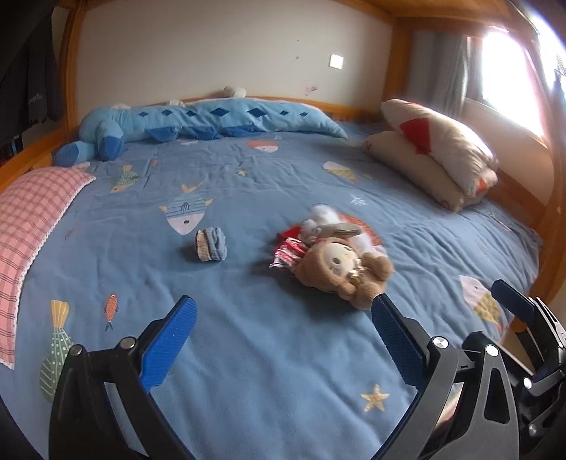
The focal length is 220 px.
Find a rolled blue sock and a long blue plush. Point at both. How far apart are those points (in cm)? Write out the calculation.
Rolled blue sock: pixel (211, 245), depth: about 31.0 cm
Long blue plush: pixel (198, 122), depth: about 83.1 cm
Difference across the image: about 59.3 cm
Depth difference = 83.1 - 31.0 = 52.1 cm
Straight-line distance = sqrt(difference across the image^2 + depth difference^2) = sqrt(59.3^2 + 52.1^2) = 78.9 cm
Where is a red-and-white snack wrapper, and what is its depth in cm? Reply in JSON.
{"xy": [289, 252], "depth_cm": 32.3}
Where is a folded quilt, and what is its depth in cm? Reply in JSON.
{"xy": [439, 153], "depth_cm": 58.7}
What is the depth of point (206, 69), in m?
0.82
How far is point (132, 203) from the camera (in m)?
0.43
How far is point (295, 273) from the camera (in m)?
0.29
